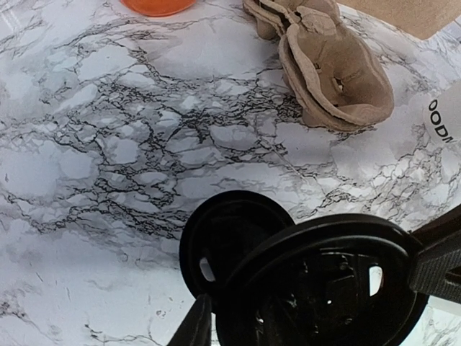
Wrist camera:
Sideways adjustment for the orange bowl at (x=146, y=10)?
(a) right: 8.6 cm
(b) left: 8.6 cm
(b) left: 8.6 cm
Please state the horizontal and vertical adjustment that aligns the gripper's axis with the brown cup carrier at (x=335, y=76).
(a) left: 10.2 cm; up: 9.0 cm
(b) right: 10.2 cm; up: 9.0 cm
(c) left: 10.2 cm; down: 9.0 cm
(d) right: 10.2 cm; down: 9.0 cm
(b) right: 10.2 cm; up: 9.0 cm
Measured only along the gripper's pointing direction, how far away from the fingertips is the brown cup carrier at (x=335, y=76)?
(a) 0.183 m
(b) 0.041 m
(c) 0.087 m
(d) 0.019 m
(a) 0.183 m
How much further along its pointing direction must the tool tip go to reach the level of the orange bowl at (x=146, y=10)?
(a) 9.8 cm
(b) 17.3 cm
(b) 17.3 cm
